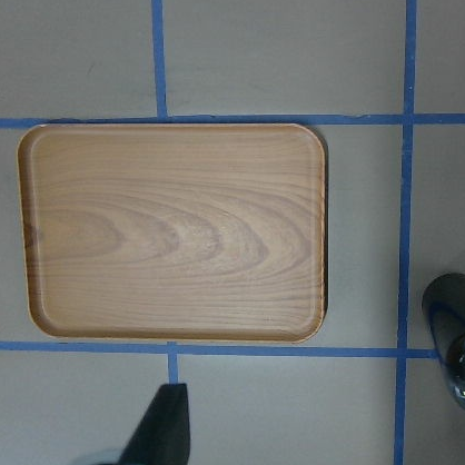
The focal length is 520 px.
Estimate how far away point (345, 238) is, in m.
0.52
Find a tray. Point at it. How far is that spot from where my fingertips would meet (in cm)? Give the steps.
Where the fingertips would meet: at (342, 395), depth: about 16.0 cm
Tray: at (167, 230), depth: about 53.0 cm
Ahead = object depth - fingertip depth = 53.0 - 16.0 = 37.0 cm
Right of the fingertips: about -15.1 cm
Down from the fingertips: about -3.6 cm
Straight-line distance = sqrt(ahead^2 + right^2 + down^2) = sqrt(37.0^2 + (-15.1)^2 + (-3.6)^2) = 40.1 cm
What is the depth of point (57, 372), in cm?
56.0
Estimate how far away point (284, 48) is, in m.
0.50
